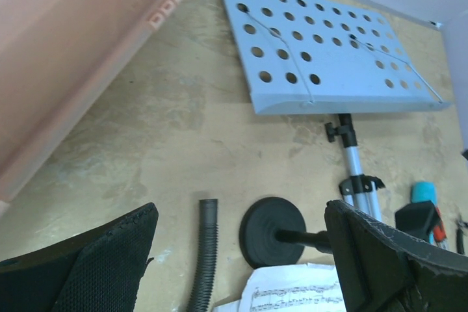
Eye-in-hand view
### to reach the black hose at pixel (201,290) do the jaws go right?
nope

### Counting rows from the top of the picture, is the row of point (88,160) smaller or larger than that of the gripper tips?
The row number is smaller for point (88,160).

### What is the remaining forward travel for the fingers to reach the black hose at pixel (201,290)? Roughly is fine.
About 1 inch.

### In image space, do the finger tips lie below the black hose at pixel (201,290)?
Nope.

